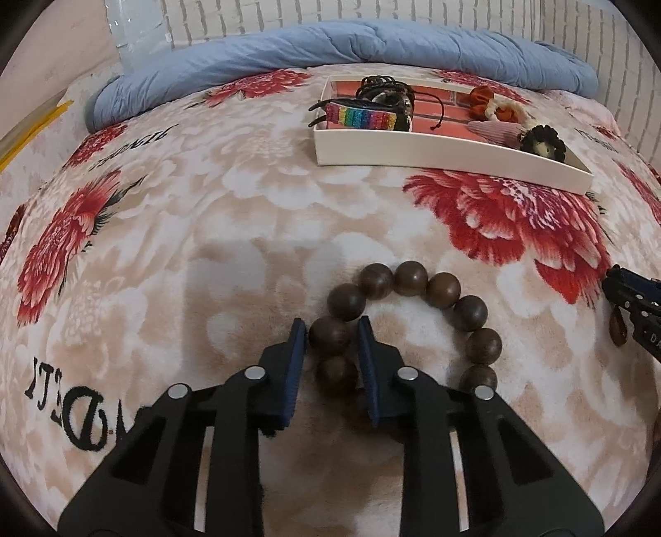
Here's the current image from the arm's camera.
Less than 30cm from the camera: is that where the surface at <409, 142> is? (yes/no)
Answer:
yes
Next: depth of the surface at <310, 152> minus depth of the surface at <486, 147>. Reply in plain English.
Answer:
Roughly 5.1cm farther from the camera.
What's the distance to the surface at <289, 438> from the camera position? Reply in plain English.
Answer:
Its depth is about 9.2cm.
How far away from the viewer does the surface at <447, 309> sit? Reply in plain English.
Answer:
The camera is 12.8cm from the surface at <447, 309>.
